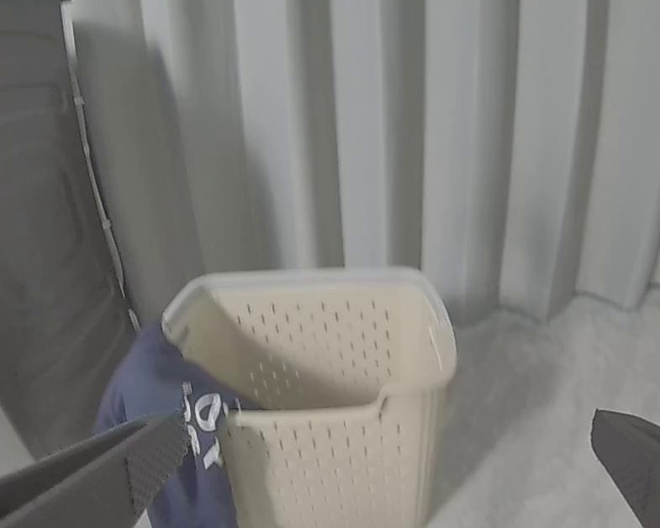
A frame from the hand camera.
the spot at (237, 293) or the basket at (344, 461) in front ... the basket at (344, 461)
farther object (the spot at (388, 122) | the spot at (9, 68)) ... the spot at (388, 122)
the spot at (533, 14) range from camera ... 74 centimeters
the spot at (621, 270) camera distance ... 99 centimeters
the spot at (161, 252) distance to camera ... 107 centimeters
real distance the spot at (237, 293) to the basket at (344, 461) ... 31 centimeters
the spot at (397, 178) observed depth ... 90 centimeters
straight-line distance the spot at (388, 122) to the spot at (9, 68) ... 68 centimeters
